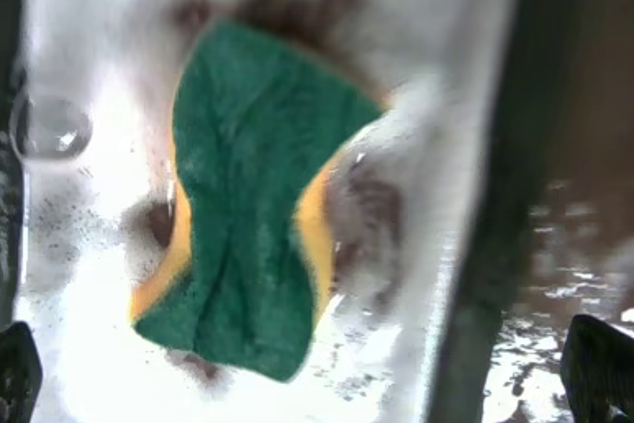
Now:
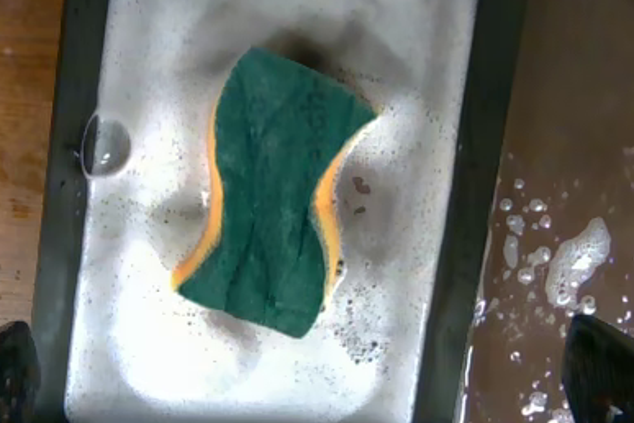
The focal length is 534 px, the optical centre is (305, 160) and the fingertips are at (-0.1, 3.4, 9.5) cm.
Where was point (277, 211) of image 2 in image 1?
[253, 234]
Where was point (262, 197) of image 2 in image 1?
[238, 213]
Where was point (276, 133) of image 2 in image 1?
[251, 135]
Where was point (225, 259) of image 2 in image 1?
[194, 291]
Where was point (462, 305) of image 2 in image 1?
[480, 340]
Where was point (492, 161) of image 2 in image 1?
[530, 164]
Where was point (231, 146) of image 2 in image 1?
[196, 151]
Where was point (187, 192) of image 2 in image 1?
[150, 196]
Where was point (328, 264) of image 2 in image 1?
[316, 289]
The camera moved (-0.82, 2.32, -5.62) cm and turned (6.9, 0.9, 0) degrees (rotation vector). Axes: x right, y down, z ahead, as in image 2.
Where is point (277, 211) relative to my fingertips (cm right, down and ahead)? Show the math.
Same point in image 1: (253, 234)
Lens distortion: small
Without the rotation = (253, 234) rotated by (-6.9, -0.9, 0) degrees = (243, 301)
Shift in y = 301 - 211 = 90 px
Pixels from centre = 301 - 160 = 141 px
Depth = (focal length × move down - pixels from centre × move ahead) / shift = (534 × 2.32 - 141 × (-5.62)) / 90 = (1238.88 - (-792.42)) / 90 = 2031.3 / 90 = 22.6 cm
Right of the camera = (x - centre x) × depth / focal length = (277 - 305) × 22.6 / 534 = -1.2 cm
Down from the camera = (y - centre y) × depth / focal length = (211 - 160) × 22.6 / 534 = 2.2 cm
Offset = (right, down, depth) - fingertips = (-1.2, 2.2, 22.6) - (-0.1, 3.4, 9.5) = (-1.1, -1.2, 13.1) cm
If I closed now, would that point be between the fingertips? no
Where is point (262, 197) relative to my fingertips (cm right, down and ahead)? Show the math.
Same point in image 1: (238, 213)
Lens distortion: small
Without the rotation = (238, 213) rotated by (-6.9, -0.9, 0) degrees = (228, 279)
Shift in y = 279 - 197 = 82 px
Pixels from centre = 279 - 160 = 119 px
Depth = (focal length × move down - pixels from centre × move ahead) / shift = (534 × 2.32 - 119 × (-5.62)) / 82 = (1238.88 - (-668.78)) / 82 = 1907.66 / 82 = 23.3 cm
Right of the camera = (x - centre x) × depth / focal length = (262 - 305) × 23.3 / 534 = -1.9 cm
Down from the camera = (y - centre y) × depth / focal length = (197 - 160) × 23.3 / 534 = 1.6 cm
Offset = (right, down, depth) - fingertips = (-1.9, 1.6, 23.3) - (-0.1, 3.4, 9.5) = (-1.8, -1.8, 13.8) cm
If I closed now, would that point be between the fingertips? no
